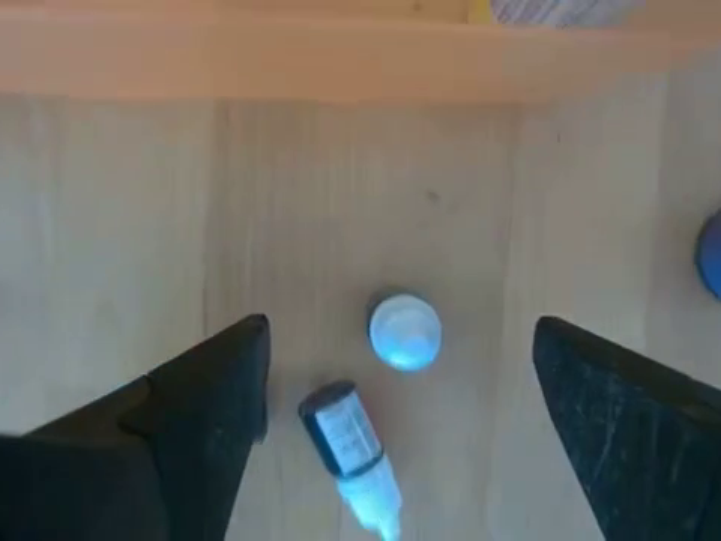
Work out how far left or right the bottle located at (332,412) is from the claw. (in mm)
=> 18 mm to the left
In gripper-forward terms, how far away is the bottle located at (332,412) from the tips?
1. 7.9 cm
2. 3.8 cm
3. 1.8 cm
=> 3
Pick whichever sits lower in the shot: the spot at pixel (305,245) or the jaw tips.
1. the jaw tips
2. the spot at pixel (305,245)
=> 1
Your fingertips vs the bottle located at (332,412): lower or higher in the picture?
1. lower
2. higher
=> 2
